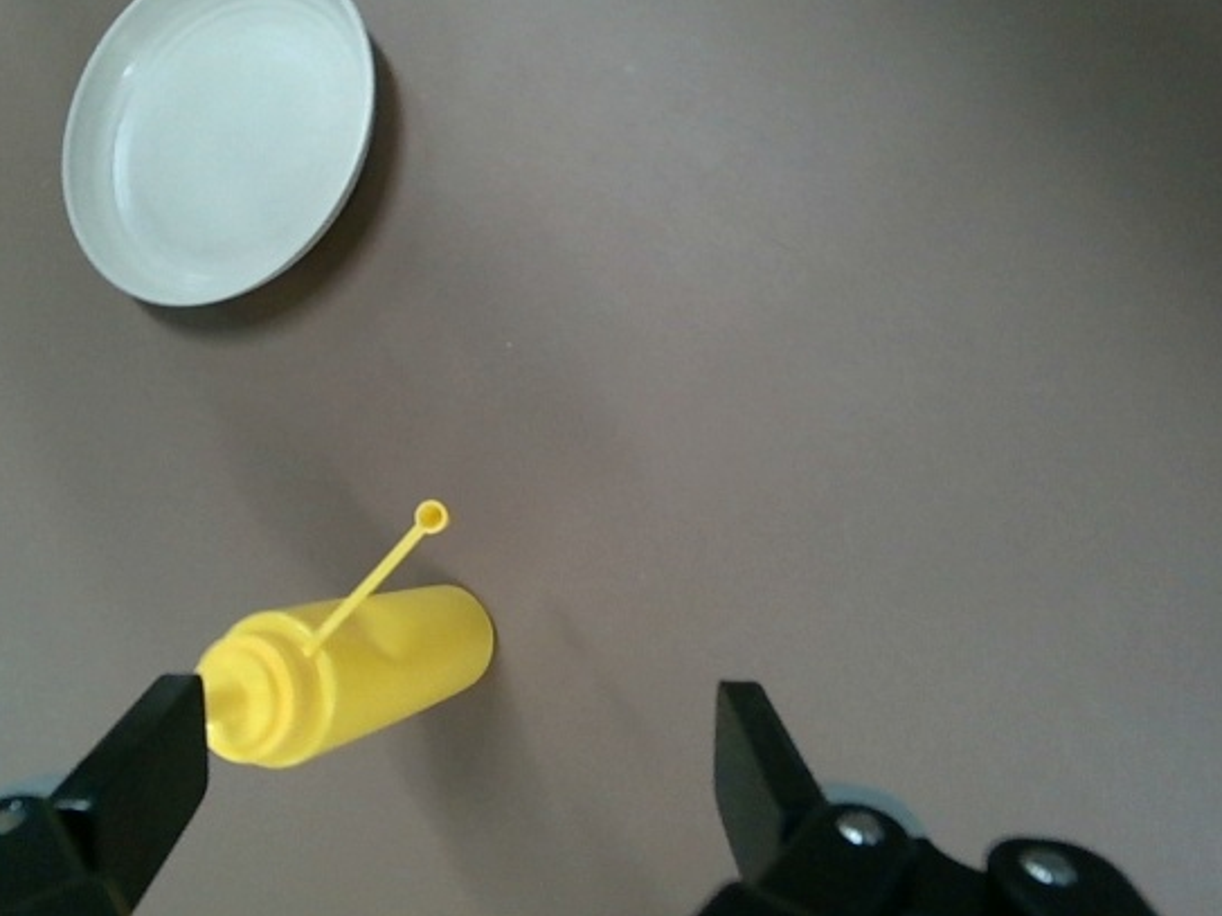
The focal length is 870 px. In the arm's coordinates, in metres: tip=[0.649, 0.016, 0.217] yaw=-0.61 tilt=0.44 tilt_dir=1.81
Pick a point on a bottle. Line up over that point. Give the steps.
Bottle: at (352, 676)
Where the gripper would land: (670, 603)
Offset right in the image ≈ -0.084 m
Offset up in the image ≈ -0.015 m
Image right, in the arm's axes = (cos(yaw), sin(yaw)) = (cos(-0.61), sin(-0.61)) = (0.820, -0.573)
Image up, in the arm's axes = (-sin(yaw), cos(yaw)) = (0.573, 0.820)
Move = offset right × image right + offset up × image up = -0.084 × (0.820, -0.573) + (-0.015) × (0.573, 0.820) = (-0.077, 0.036) m
New position = tip + move = (0.649, 0.016) + (-0.077, 0.036) = (0.572, 0.052) m
Length of the move = √((-0.077)² + 0.036²) = 0.085 m
Already lined up (within 0.02 m)? 0.085 ≥ 0.02, so no
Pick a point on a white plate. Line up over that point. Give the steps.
White plate: at (223, 122)
Where the gripper would land: (670, 603)
Offset right in the image ≈ -0.236 m
Offset up in the image ≈ 0.257 m
Image right, in the arm's axes = (cos(yaw), sin(yaw)) = (cos(-0.61), sin(-0.61)) = (0.820, -0.573)
Image up, in the arm's axes = (-sin(yaw), cos(yaw)) = (0.573, 0.820)
Move = offset right × image right + offset up × image up = -0.236 × (0.820, -0.573) + 0.257 × (0.573, 0.820) = (-0.046, 0.346) m
New position = tip + move = (0.649, 0.016) + (-0.046, 0.346) = (0.603, 0.362) m
Length of the move = √((-0.046)² + 0.346²) = 0.349 m
Already lined up (within 0.02 m)? 0.349 ≥ 0.02, so no
